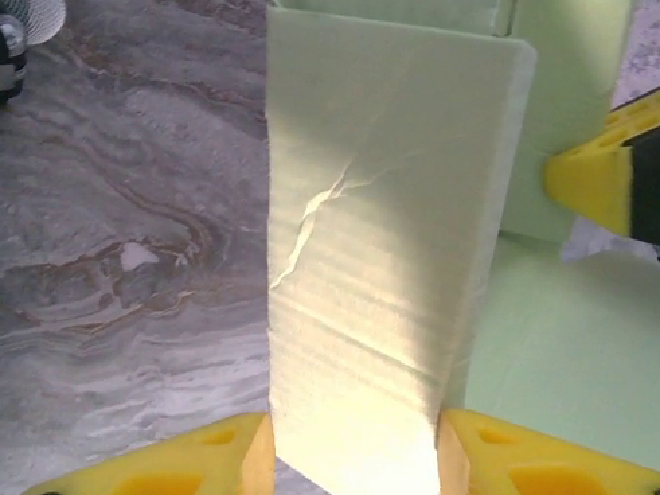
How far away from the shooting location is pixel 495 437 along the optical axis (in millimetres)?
79

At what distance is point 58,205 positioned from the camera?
0.318 meters

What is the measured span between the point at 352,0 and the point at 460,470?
0.228 feet

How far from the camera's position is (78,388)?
0.926 ft

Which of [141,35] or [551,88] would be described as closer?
[551,88]

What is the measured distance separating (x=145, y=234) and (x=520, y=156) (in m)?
0.234

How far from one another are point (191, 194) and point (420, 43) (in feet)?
1.034

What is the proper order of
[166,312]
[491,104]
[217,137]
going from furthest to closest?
1. [217,137]
2. [166,312]
3. [491,104]

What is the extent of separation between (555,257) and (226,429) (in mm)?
174

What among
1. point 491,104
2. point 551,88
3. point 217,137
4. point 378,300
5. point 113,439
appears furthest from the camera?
point 217,137

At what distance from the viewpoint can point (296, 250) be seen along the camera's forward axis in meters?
0.094

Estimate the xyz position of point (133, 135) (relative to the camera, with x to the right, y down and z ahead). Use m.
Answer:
(-0.134, -0.077, 0.363)

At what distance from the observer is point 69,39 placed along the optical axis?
14.61 inches

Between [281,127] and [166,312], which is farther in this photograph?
[166,312]

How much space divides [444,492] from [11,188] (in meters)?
0.310

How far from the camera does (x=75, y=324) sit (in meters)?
0.295

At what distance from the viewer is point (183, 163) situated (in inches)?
14.68

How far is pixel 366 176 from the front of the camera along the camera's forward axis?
81 mm

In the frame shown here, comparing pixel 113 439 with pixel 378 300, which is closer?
pixel 378 300

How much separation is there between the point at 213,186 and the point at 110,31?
0.142m

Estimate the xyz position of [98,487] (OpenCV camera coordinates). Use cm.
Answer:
(-2.9, 3.0, 6.6)

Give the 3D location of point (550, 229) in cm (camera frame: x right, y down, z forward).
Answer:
(9.2, -0.8, 21.7)

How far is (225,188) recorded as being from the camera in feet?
1.250
